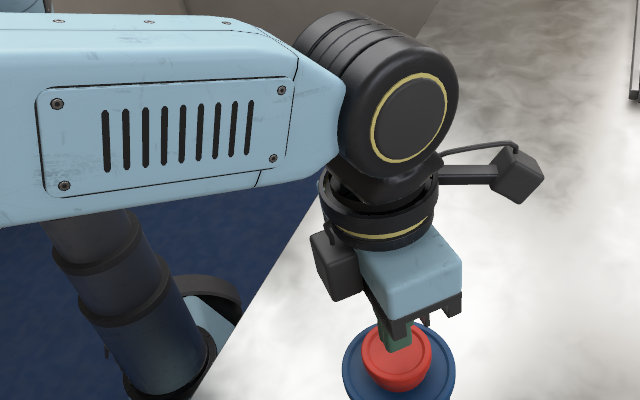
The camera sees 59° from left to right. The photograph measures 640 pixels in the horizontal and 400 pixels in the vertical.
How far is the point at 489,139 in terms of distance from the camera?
0.87 meters

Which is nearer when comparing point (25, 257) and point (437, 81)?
point (437, 81)

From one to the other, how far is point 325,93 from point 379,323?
227 mm

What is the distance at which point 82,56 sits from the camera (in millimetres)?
184

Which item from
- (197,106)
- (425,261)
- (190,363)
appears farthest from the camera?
(190,363)

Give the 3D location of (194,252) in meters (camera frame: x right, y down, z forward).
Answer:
(-0.433, 0.181, 1.942)

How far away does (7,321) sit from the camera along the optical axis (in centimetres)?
183.3

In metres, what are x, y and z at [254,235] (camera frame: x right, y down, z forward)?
(-0.228, 0.124, 1.960)

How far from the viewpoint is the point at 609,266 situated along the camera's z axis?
25.90 inches

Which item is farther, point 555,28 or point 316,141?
point 555,28

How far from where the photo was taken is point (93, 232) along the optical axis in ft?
2.77

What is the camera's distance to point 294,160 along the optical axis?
0.25m

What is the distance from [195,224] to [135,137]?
74.33 inches

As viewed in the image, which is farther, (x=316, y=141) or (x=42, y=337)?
(x=42, y=337)

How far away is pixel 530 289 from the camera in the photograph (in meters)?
0.65

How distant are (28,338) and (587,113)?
1698 millimetres

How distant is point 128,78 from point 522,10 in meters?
1.15

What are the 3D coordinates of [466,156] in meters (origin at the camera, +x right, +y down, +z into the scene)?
(0.221, -0.065, 0.847)

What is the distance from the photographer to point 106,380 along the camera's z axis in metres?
1.60

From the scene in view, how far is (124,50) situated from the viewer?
0.631 feet

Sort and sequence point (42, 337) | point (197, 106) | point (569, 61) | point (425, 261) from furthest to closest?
point (42, 337) → point (569, 61) → point (425, 261) → point (197, 106)

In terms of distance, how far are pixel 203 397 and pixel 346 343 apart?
16.6 centimetres

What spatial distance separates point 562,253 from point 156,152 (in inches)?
23.42
